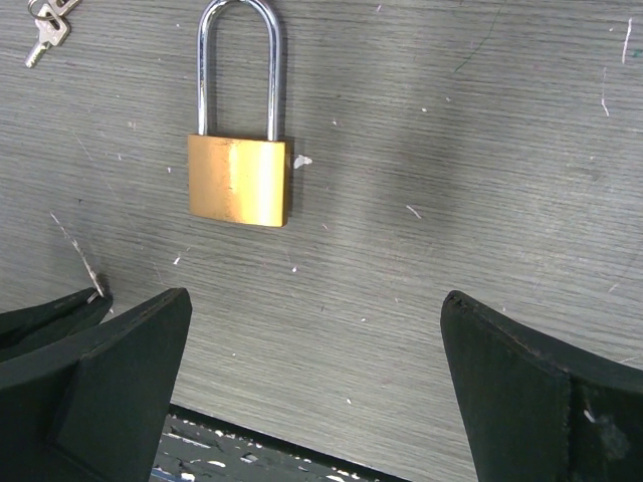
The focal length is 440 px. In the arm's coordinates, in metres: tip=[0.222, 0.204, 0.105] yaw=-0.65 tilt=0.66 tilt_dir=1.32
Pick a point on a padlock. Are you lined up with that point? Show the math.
Padlock: pixel (238, 166)
Going straight down, the gripper lands at: (364, 233)
Error right in the picture ~ -0.063 m
Error up in the picture ~ 0.036 m
Picture right, in the arm's axes = (cos(yaw), sin(yaw)) = (cos(-0.65), sin(-0.65)) = (0.796, -0.605)
Picture up, in the arm's axes = (-sin(yaw), cos(yaw)) = (0.605, 0.796)
Move = error right * picture right + error up * picture up = -0.063 * (0.796, -0.605) + 0.036 * (0.605, 0.796) = (-0.028, 0.067) m
Goal = tip + move = (0.222, 0.204) + (-0.028, 0.067) = (0.194, 0.271) m
Length of the move = sqrt((-0.028)**2 + 0.067**2) = 0.073 m
Lined up (within 0.02 m)? 0.073 >= 0.02, so no
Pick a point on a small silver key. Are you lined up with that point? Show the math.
Small silver key: pixel (54, 29)
Going straight down, the gripper lands at: (364, 233)
Error right in the picture ~ -0.181 m
Error up in the picture ~ 0.110 m
Picture right, in the arm's axes = (cos(yaw), sin(yaw)) = (cos(-0.65), sin(-0.65)) = (0.796, -0.605)
Picture up, in the arm's axes = (-sin(yaw), cos(yaw)) = (0.605, 0.796)
Move = error right * picture right + error up * picture up = -0.181 * (0.796, -0.605) + 0.110 * (0.605, 0.796) = (-0.078, 0.197) m
Goal = tip + move = (0.222, 0.204) + (-0.078, 0.197) = (0.144, 0.401) m
Length of the move = sqrt((-0.078)**2 + 0.197**2) = 0.212 m
Lined up (within 0.02 m)? 0.212 >= 0.02, so no
